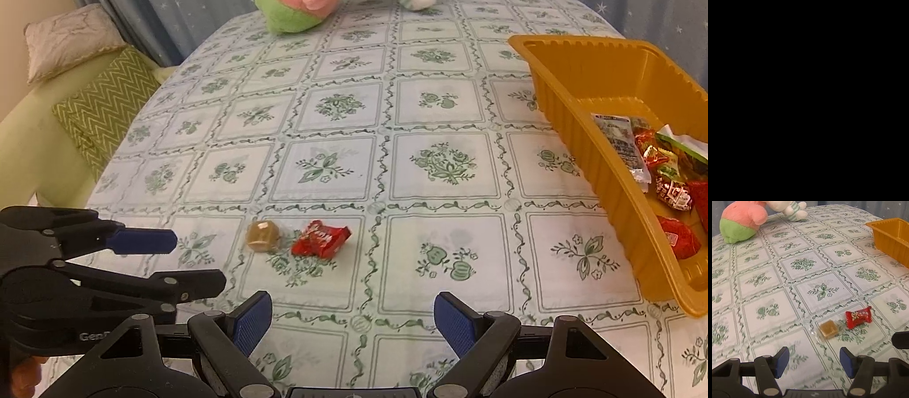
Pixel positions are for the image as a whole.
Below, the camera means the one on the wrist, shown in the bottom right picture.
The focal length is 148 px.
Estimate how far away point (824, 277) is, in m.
0.274
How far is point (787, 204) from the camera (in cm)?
38.5
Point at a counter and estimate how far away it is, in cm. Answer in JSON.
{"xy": [770, 253], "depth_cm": 32.7}
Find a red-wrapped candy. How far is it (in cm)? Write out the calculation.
Location: (858, 317)
Endpoints: (846, 320), (871, 315)
Size in pixels = √((871 − 846)² + (320 − 315)²) = 25 px
Physical size ≈ 3.7 cm
Distance from the camera = focal length × physical size ÷ size in pixels = 148 × 3.7 ÷ 25 = 21.9 cm
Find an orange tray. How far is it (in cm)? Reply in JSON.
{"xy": [897, 248], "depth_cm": 27.3}
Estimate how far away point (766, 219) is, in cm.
32.5
